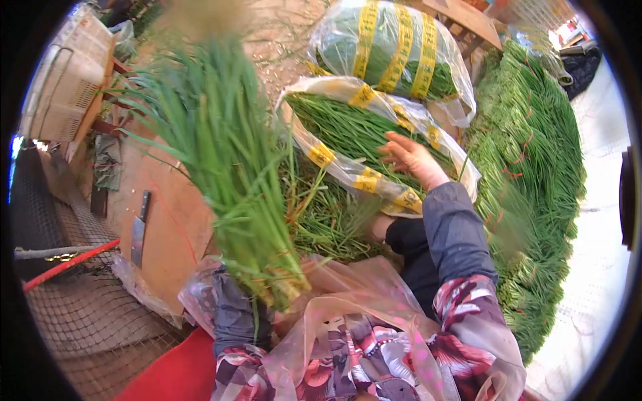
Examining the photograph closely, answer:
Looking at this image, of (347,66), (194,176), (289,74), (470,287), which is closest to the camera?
(194,176)

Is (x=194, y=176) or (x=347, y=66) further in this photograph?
(x=347, y=66)

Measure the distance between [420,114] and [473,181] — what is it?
0.26m

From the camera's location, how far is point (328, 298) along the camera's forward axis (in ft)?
0.72

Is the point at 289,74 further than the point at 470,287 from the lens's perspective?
Yes

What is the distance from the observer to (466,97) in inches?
19.94

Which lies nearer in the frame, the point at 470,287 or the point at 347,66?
the point at 470,287

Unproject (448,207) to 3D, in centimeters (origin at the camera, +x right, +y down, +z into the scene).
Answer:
(20.4, 1.3, 29.0)

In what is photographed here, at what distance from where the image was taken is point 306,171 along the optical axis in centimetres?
68.7

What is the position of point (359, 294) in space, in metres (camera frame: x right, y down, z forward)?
(0.075, 0.196, 0.387)

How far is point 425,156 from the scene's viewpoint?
13.03 inches

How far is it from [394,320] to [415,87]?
0.73 m

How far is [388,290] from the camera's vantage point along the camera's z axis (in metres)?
0.42

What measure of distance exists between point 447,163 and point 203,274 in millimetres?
732

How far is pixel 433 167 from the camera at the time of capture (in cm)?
32.1

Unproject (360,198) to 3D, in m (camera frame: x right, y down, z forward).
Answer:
(0.114, -0.005, 0.631)

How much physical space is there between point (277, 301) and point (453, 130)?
3.008ft

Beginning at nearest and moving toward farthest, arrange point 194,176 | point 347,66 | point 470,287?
point 194,176 < point 470,287 < point 347,66

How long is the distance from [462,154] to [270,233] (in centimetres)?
51.1

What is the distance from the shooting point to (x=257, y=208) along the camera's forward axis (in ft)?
0.78

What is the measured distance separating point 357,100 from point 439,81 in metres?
0.33

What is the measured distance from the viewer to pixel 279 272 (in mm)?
261

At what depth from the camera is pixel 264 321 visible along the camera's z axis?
30.7cm
